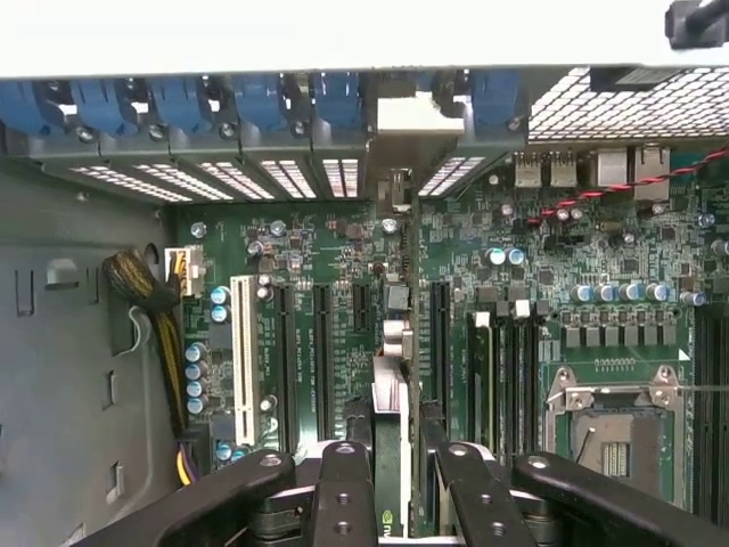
Give the depth of the point at [119, 239] relative to the camera. I need it in millimetres. Roughly is fine.
187
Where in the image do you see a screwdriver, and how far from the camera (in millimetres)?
Not in view
Please verify whether the lens is less than 160 mm from the motherboard at [332, 227]. Yes or no?
No
